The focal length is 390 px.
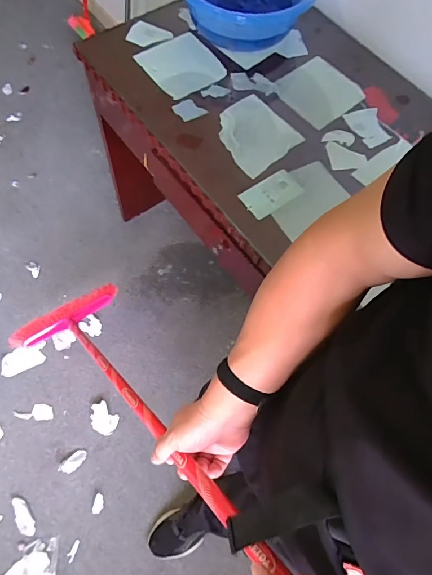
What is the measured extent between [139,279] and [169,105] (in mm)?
750

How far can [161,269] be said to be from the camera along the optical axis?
149.7 cm

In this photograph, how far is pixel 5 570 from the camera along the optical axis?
1082mm

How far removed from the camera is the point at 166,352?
138.1 centimetres

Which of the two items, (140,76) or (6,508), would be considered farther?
(6,508)

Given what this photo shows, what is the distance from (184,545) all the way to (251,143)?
3.627 feet

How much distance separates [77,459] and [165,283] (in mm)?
673

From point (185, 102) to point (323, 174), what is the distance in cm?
34.6

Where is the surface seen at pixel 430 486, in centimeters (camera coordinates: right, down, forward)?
(12.5, 11.7, 23.6)

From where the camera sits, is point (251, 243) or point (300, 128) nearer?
point (251, 243)

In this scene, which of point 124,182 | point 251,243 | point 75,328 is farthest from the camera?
point 124,182

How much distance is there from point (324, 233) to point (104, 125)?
0.985 metres

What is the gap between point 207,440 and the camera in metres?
0.488

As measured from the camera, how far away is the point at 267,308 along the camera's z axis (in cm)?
42.5

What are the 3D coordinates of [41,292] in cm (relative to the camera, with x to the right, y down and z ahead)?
(-67.1, 1.6, 144.5)

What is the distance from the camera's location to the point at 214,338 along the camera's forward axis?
142.3 cm

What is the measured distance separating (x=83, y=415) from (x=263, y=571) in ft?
3.512

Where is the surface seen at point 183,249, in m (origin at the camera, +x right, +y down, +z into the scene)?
(-0.138, -0.156, 1.565)

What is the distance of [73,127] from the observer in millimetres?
1809

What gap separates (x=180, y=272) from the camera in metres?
1.520

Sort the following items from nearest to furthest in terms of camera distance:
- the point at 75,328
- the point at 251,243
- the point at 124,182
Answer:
the point at 251,243
the point at 75,328
the point at 124,182

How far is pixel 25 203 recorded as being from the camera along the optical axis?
5.146 feet

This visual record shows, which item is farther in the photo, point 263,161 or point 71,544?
point 71,544
